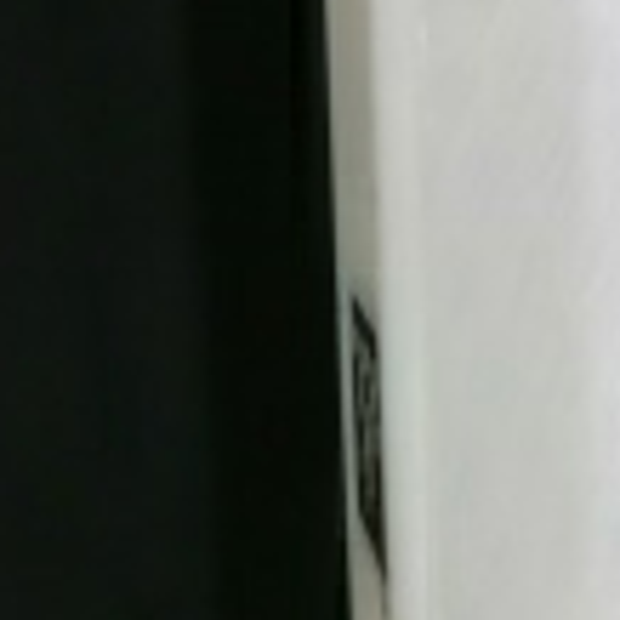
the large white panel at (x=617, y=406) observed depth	6 in
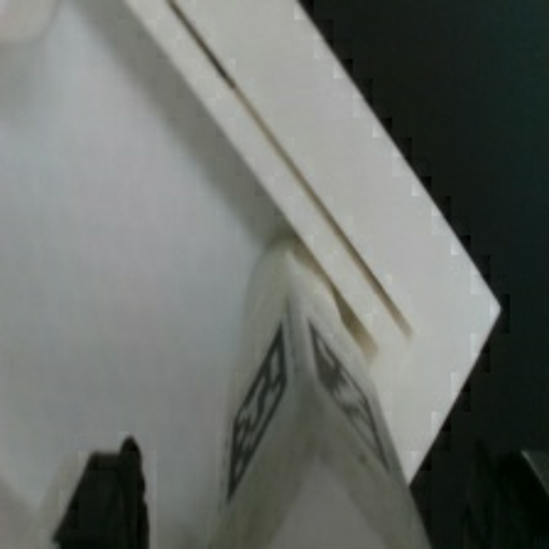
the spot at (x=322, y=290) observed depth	5 in
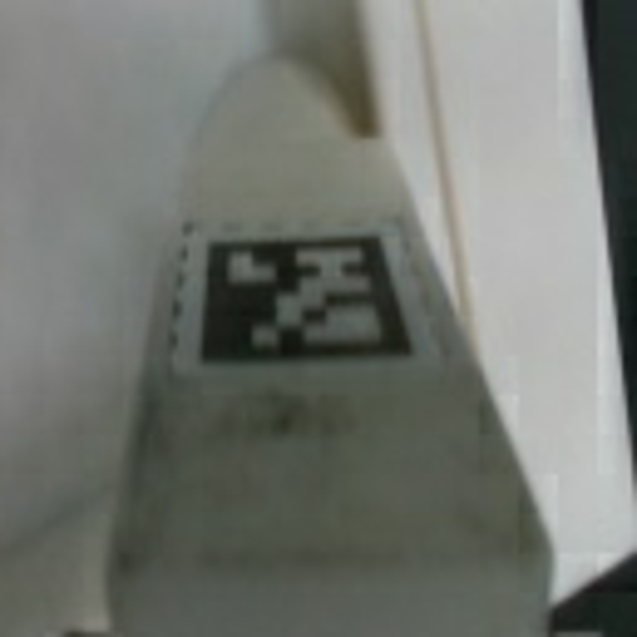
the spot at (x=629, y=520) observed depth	5 in
